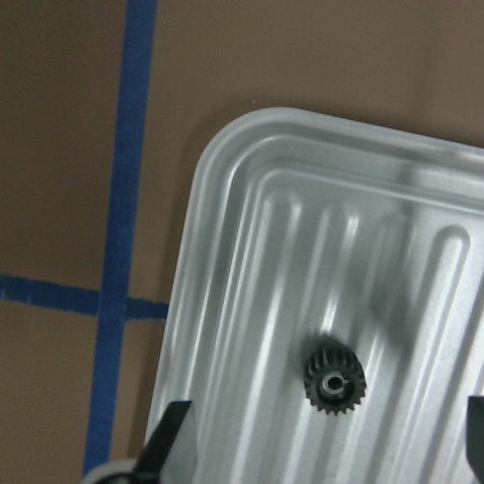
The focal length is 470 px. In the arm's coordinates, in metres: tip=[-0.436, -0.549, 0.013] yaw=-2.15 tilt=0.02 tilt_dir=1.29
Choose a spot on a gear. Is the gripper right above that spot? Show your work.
Gear: at (335, 378)
Spot straight below the gripper: (327, 406)
Gap right in the image ≈ 0.003 m
Gap up in the image ≈ 0.008 m
Image right, in the arm's axes = (cos(yaw), sin(yaw)) = (cos(-2.15), sin(-2.15)) = (-0.547, -0.837)
Image up, in the arm's axes = (-sin(yaw), cos(yaw)) = (0.837, -0.547)
Move = gap right × image right + gap up × image up = 0.003 × (-0.547, -0.837) + 0.008 × (0.837, -0.547) = (0.005, -0.007) m
New position = tip + move = (-0.436, -0.549) + (0.005, -0.007) = (-0.431, -0.556) m
Length of the move = √(0.005² + (-0.007)²) = 0.009 m
Lined up (within 0.02 m)? 0.009 < 0.02, so yes
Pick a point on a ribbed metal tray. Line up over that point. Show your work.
Ribbed metal tray: at (454, 261)
Spot straight below the gripper: (327, 406)
Gap right in the image ≈ 0.046 m
Gap up in the image ≈ 0.049 m
Image right, in the arm's axes = (cos(yaw), sin(yaw)) = (cos(-2.15), sin(-2.15)) = (-0.547, -0.837)
Image up, in the arm's axes = (-sin(yaw), cos(yaw)) = (0.837, -0.547)
Move = gap right × image right + gap up × image up = 0.046 × (-0.547, -0.837) + 0.049 × (0.837, -0.547) = (0.016, -0.065) m
New position = tip + move = (-0.436, -0.549) + (0.016, -0.065) = (-0.420, -0.614) m
Length of the move = √(0.016² + (-0.065)²) = 0.067 m
Lined up already (within 0.02 m)? 0.067 ≥ 0.02, so no
